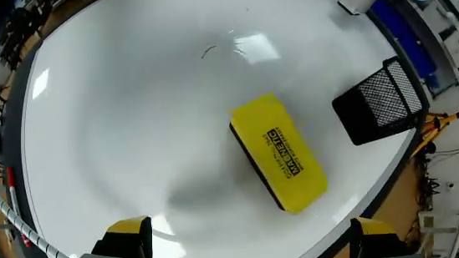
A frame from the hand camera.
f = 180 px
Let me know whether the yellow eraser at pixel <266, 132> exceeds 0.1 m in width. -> nope
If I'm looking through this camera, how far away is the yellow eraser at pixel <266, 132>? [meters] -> The image puts the yellow eraser at pixel <266, 132> at a depth of 0.155 m.
